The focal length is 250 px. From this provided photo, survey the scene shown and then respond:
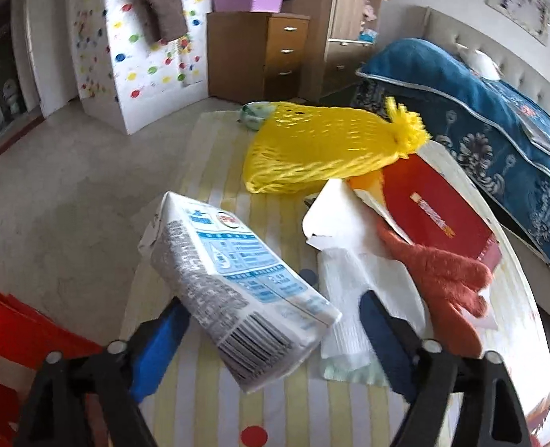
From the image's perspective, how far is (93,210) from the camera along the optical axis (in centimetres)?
74.6

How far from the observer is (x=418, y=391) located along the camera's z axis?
0.05 m

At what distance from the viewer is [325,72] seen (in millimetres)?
1306

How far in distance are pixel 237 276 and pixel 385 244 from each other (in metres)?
0.14

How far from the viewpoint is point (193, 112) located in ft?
4.14

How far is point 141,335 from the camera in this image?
0.243 feet

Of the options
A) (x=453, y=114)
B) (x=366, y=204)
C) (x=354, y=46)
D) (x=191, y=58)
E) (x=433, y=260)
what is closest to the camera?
(x=433, y=260)

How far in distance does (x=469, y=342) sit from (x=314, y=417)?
117mm

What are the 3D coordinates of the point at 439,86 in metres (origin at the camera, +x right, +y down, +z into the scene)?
(0.321, -0.273, 0.348)

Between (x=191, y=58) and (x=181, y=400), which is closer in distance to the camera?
(x=181, y=400)

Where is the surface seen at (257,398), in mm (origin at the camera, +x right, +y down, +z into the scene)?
(-10, 101, 116)

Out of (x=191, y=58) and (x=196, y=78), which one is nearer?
(x=191, y=58)

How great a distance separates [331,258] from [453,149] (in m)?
0.51

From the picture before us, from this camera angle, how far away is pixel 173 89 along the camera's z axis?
45.12 inches

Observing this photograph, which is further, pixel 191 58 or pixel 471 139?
pixel 191 58

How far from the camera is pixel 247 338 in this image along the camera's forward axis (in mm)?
78

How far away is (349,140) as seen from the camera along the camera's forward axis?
0.650 ft

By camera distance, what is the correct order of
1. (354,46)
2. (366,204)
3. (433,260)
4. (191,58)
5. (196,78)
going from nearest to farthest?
(433,260) → (366,204) → (191,58) → (196,78) → (354,46)

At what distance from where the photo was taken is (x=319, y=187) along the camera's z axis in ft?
0.68

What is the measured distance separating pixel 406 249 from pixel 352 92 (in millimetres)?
1873

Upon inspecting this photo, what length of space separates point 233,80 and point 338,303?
4.666 ft

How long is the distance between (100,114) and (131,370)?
165.4 cm

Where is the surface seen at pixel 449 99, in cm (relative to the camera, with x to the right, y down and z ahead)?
(34.4, -25.0, 35.2)
